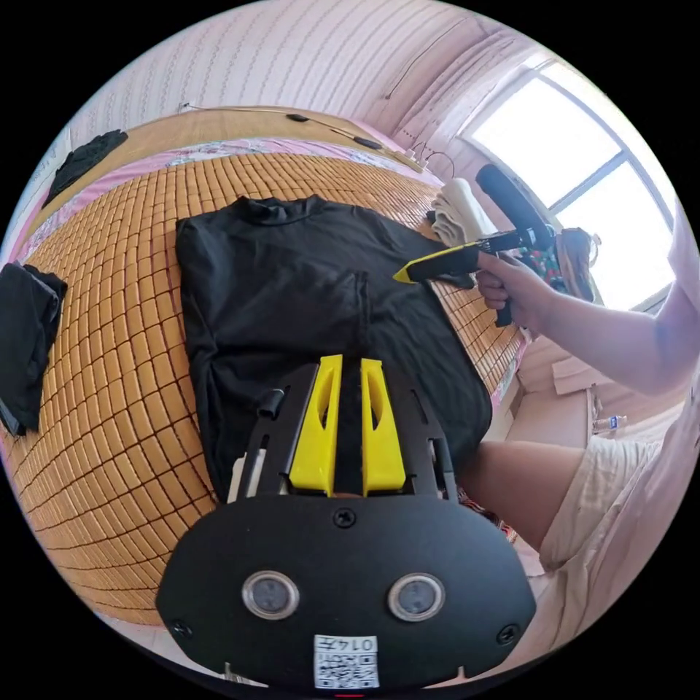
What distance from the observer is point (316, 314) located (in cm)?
30.8

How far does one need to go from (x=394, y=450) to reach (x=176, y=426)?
262 millimetres

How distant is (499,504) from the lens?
1.090ft

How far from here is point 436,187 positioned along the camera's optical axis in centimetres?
93.1

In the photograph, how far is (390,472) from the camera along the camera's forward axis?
0.206 feet

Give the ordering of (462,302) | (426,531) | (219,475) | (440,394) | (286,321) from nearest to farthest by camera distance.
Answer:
(426,531) → (219,475) → (286,321) → (440,394) → (462,302)

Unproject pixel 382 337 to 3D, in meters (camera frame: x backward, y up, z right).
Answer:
(-0.349, 0.032, 0.052)

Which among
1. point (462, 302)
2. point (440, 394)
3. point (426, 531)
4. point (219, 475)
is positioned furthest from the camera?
point (462, 302)

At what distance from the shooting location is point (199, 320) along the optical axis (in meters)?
0.23

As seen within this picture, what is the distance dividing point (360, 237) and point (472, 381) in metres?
0.42

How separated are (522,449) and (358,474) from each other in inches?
17.84

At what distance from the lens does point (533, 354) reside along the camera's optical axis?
1.54 m

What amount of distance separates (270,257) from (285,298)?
0.287 feet

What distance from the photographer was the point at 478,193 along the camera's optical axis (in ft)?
4.19

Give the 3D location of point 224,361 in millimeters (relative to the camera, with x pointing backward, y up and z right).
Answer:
(-229, -7, -161)

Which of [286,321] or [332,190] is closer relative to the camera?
[286,321]

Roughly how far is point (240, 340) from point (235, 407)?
8.9 cm

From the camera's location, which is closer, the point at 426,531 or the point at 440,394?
the point at 426,531

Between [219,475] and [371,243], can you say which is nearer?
[219,475]

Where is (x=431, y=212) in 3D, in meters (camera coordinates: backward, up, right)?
(-0.621, 0.536, 0.297)

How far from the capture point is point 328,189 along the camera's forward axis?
0.45 metres

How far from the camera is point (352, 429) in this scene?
272 mm

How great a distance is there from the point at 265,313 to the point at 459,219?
2.217 ft
